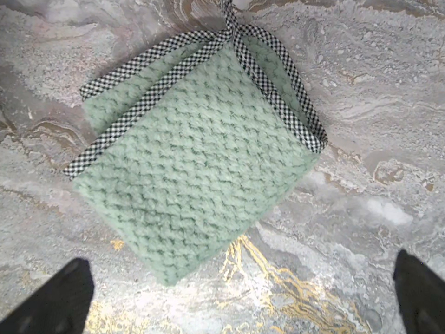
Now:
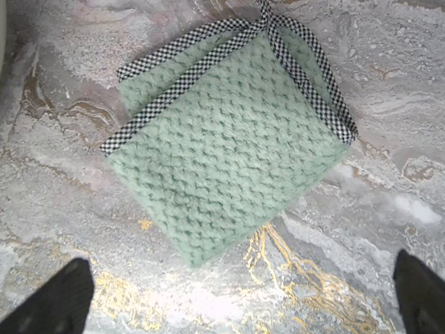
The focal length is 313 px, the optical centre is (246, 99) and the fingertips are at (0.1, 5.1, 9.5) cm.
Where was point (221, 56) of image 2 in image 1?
[187, 69]
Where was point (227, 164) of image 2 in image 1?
[198, 179]
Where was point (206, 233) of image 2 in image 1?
[179, 251]
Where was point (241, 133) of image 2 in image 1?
[211, 146]
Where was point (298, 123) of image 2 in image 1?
[268, 134]
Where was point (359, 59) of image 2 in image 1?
[327, 65]
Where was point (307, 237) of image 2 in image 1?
[283, 246]
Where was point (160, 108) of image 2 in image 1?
[125, 126]
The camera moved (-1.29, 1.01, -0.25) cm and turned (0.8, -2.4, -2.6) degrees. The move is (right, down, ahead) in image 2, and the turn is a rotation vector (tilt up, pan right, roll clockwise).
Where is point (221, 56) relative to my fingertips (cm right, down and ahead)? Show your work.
Same point in image 1: (187, 69)
Lens distortion: small
With the camera's turn undone = (187, 69) rotated by (-0.8, 2.4, 2.6) degrees = (202, 71)
Disparity in x = 202 - 221 = -19 px
Pixels from centre = 202 - 246 = -44 px
Depth = (focal length · move right - pixels from centre · move ahead) / disparity = (313 · (-1.29) - (-44) · (-0.25)) / (-19) = (-403.77 - 11) / (-19) = -414.77 / (-19) = 21.8 cm
Right of the camera ≈ -1.8 cm
Down from the camera ≈ -2.8 cm
Offset = (right, down, depth) - fingertips = (-1.8, -2.8, 21.8) - (0.1, 5.1, 9.5) = (-1.9, -7.9, 12.3) cm
Is that point where the fingertips would close? no
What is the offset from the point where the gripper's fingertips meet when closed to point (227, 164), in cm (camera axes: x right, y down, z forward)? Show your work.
Same point in image 1: (198, 179)
Lens distortion: small
With the camera's turn undone = (198, 179) rotated by (-0.8, 2.4, 2.6) degrees = (208, 181)
Disparity in x = 208 - 227 = -19 px
Pixels from centre = 208 - 246 = -38 px
Depth = (focal length · move right - pixels from centre · move ahead) / disparity = (313 · (-1.29) - (-38) · (-0.25)) / (-19) = (-403.77 - 9.5) / (-19) = -413.27 / (-19) = 21.8 cm
Right of the camera ≈ -1.3 cm
Down from the camera ≈ 4.3 cm
Offset = (right, down, depth) - fingertips = (-1.3, 4.3, 21.8) - (0.1, 5.1, 9.5) = (-1.4, -0.8, 12.3) cm
Is that point where the fingertips would close? no
